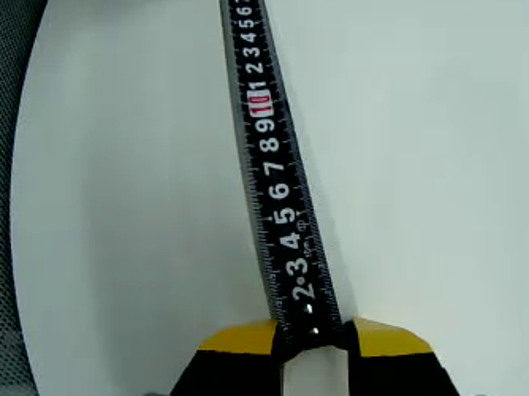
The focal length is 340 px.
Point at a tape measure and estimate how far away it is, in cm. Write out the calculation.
Location: (285, 228)
Endpoints: (240, 153), (296, 139)
Span in pixels = √((296 - 240)² + (153 - 139)²) = 58 px
Physical span ≈ 2.4 cm
Distance = focal length × physical span / span in pixels = 340 × 2.4 / 58 = 14.1 cm
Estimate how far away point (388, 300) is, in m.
0.129
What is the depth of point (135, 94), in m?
0.165
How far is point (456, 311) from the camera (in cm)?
12.6
